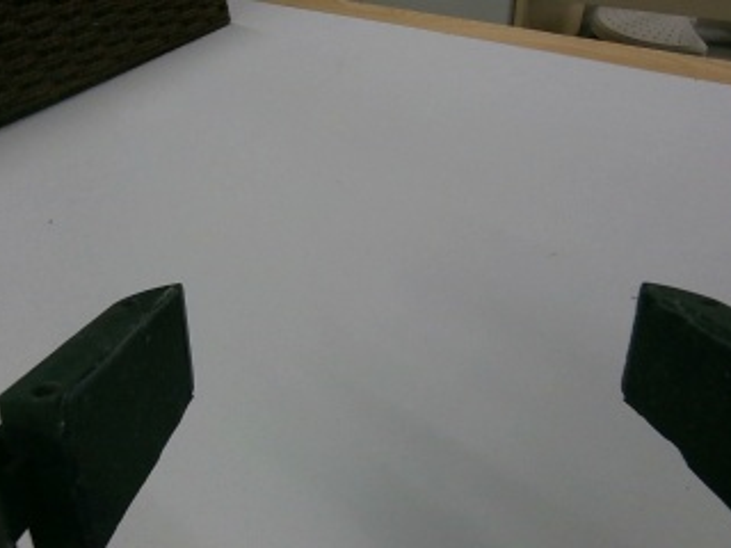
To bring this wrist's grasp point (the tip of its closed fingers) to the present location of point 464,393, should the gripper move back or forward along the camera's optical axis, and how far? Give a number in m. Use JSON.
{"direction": "forward", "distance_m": 0.076}

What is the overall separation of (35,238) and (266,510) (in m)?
0.216

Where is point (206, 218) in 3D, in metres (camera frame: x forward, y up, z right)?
(0.278, 0.031, -0.089)

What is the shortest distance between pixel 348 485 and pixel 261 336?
0.076m

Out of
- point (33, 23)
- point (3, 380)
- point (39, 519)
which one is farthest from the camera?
point (33, 23)

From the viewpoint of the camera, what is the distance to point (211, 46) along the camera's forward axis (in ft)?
1.530

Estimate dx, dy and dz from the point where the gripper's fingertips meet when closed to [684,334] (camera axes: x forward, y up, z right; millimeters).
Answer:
(-31, -3, 44)

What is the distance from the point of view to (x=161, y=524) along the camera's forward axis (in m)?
0.163

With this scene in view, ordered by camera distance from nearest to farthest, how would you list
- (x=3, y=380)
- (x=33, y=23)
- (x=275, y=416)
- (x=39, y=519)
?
(x=39, y=519) → (x=275, y=416) → (x=3, y=380) → (x=33, y=23)

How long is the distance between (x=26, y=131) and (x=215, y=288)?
0.255m

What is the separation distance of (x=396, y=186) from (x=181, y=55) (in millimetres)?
292

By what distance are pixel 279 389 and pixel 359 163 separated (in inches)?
6.30

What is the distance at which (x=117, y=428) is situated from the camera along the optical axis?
0.069 meters

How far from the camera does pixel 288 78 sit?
1.314 feet

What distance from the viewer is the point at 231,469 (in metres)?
0.175

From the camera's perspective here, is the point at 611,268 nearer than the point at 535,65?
Yes

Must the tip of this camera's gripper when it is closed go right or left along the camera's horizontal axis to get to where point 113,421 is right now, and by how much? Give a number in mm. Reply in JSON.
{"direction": "left", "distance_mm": 43}

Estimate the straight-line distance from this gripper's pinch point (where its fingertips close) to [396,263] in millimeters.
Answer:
129

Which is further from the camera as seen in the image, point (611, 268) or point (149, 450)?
point (611, 268)

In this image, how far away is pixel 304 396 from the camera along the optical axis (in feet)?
0.635

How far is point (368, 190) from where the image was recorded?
28.4 centimetres

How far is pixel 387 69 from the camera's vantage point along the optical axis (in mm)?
397

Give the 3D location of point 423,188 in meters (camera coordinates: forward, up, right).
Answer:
(0.281, 0.048, 0.033)

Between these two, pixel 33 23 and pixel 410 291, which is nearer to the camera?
pixel 410 291

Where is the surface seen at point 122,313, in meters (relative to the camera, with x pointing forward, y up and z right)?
(0.079, -0.006, -0.039)

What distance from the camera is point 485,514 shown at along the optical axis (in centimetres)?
15.7

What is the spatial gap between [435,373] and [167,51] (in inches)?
16.44
